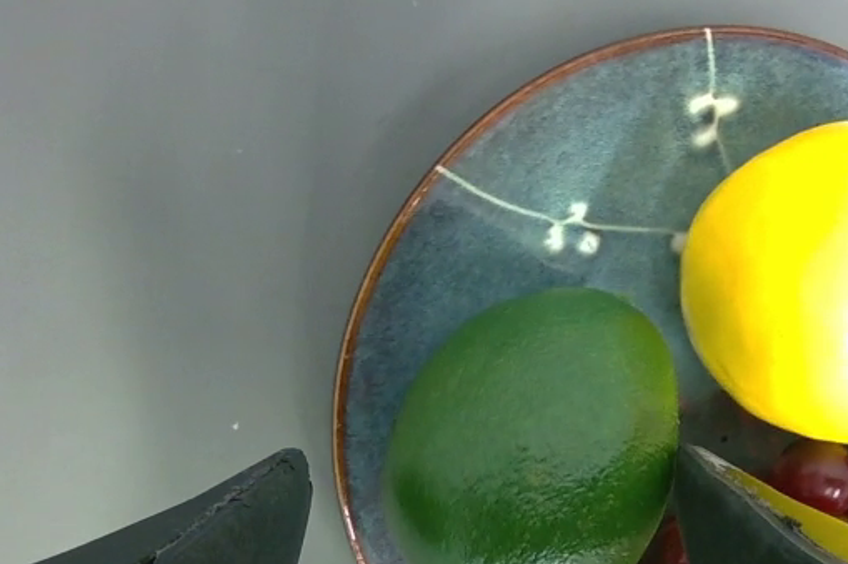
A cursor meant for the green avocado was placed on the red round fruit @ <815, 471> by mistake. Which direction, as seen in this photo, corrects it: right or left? left
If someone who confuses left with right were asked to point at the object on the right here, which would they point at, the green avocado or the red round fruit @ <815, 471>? the green avocado
